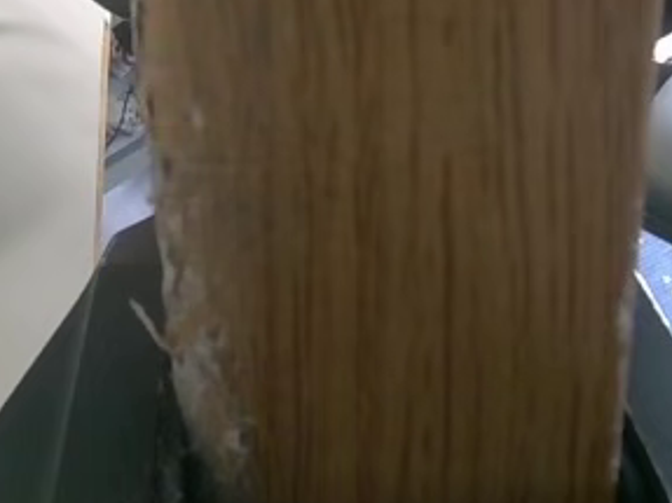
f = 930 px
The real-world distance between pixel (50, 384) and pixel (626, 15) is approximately 4.5 cm.
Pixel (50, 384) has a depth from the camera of 6.5 cm.
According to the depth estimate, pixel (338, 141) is 5.6 cm from the camera.
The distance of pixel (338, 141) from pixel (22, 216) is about 26.0 cm.
